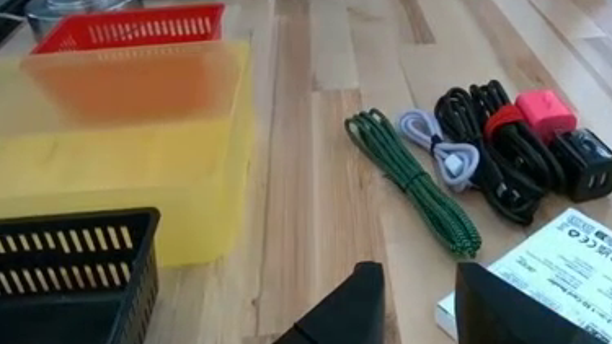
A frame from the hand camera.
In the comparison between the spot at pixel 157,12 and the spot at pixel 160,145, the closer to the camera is the spot at pixel 160,145.
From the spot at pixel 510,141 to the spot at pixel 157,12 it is 36.0 cm.
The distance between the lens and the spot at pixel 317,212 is 35.9 cm.
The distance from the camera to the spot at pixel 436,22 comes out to 59.2 cm.
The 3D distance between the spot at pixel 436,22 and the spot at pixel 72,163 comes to 39.8 cm.
